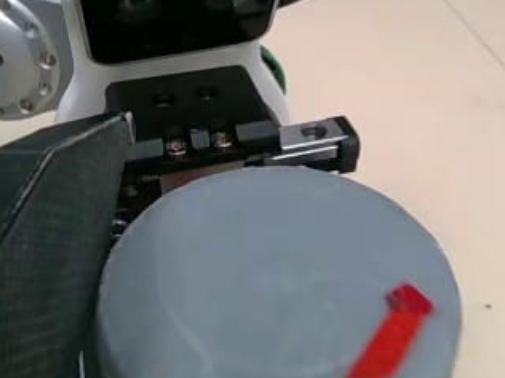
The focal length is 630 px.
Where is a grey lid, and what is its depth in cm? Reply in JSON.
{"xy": [282, 334], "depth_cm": 7.1}
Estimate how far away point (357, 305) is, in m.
0.07
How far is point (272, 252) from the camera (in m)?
0.08
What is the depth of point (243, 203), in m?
0.09
